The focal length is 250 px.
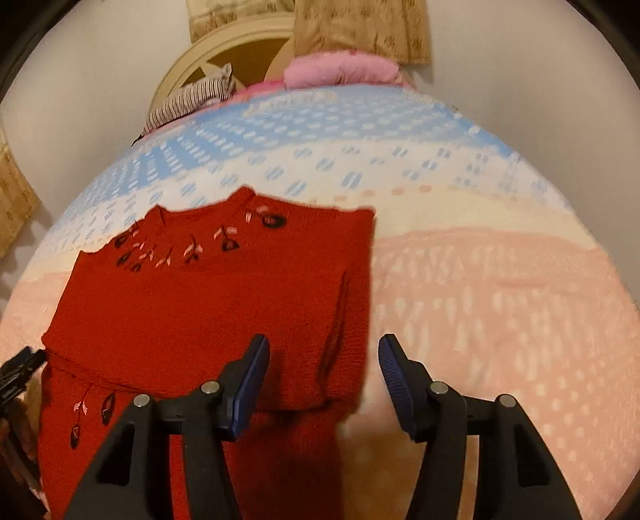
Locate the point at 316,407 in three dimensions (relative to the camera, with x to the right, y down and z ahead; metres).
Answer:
(-0.003, 0.070, 0.118)

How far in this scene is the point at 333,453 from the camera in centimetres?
10.3

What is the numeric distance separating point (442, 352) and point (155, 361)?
7.71 inches

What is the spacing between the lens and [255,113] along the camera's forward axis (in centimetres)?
61.8

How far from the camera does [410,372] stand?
8.6cm

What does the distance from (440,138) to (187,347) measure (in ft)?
1.59

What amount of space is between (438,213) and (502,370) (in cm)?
16.3

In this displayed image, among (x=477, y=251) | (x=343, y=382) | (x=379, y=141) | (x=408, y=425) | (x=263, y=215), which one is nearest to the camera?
(x=408, y=425)

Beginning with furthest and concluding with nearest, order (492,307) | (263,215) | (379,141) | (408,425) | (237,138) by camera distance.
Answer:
(237,138) → (379,141) → (263,215) → (492,307) → (408,425)

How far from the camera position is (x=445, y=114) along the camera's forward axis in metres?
0.49

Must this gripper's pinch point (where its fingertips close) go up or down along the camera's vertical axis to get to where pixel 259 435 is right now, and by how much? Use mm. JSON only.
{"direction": "down", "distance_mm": 51}

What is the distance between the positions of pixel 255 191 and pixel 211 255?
11.9 cm

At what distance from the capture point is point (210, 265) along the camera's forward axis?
20.7 cm

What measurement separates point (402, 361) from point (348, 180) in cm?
24.0

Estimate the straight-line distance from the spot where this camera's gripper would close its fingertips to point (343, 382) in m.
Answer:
0.03

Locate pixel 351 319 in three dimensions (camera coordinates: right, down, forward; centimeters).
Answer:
(1.9, 2.8, 15.6)

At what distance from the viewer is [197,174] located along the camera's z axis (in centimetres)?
35.9

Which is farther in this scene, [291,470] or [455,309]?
[455,309]

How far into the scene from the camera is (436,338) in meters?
0.15

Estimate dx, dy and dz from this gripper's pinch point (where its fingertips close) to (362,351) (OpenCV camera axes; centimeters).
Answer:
(2.3, 0.9, 1.4)

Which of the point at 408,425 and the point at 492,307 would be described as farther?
the point at 492,307

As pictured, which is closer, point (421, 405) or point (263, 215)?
point (421, 405)

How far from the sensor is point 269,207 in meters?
0.26

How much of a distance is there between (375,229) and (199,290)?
0.17 meters

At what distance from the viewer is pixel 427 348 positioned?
0.471 feet

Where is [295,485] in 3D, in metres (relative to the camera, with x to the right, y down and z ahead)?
(-0.014, 0.107, 0.091)

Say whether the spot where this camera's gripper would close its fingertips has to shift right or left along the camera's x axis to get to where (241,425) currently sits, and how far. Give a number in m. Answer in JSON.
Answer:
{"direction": "left", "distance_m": 0.028}
